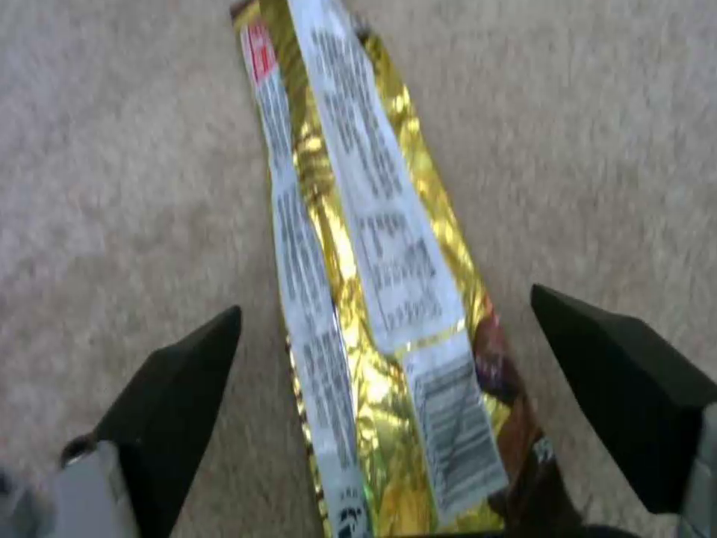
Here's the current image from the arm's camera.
is point [486, 281] further away than 8 centimeters from cam
Format: JSON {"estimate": true}
Note to self: check how much farther point [405, 72] is from the camera than point [390, 340]. Measure in cm. Format: JSON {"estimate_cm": 3.9}
Pick the nearer of point [502, 398] and point [249, 42]. Format: JSON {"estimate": "point [502, 398]"}
